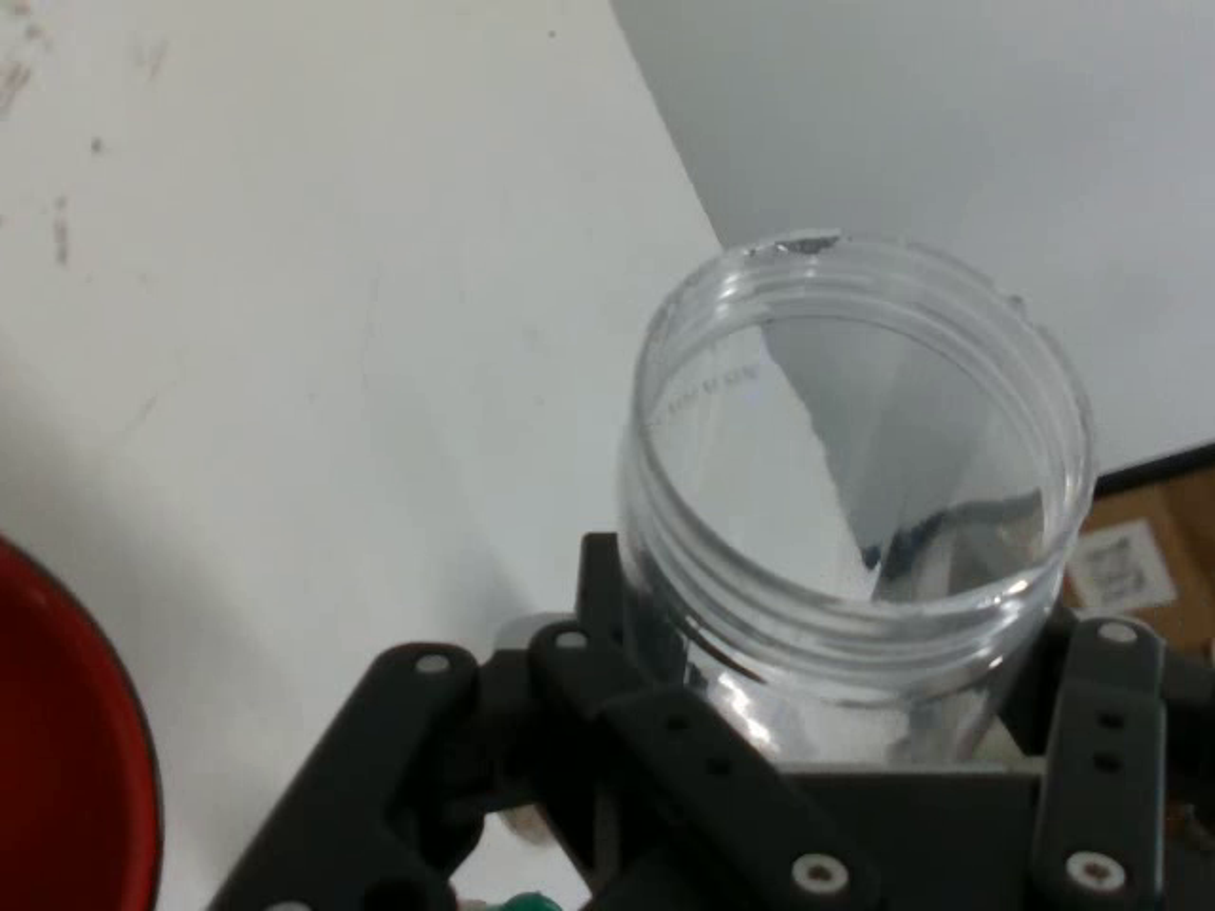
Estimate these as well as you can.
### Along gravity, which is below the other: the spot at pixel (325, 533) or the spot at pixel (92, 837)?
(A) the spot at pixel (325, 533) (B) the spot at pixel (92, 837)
A

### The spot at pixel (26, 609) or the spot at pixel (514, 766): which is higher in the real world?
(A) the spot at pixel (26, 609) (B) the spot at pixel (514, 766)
B

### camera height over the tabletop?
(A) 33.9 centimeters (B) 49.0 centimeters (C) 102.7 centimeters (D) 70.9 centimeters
A

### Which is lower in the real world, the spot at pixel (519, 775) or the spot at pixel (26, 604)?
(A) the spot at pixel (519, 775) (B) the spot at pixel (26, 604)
B

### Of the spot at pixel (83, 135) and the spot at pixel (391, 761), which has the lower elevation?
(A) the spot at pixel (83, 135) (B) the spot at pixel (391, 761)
A

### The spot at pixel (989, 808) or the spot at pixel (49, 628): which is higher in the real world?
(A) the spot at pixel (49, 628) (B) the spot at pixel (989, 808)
B

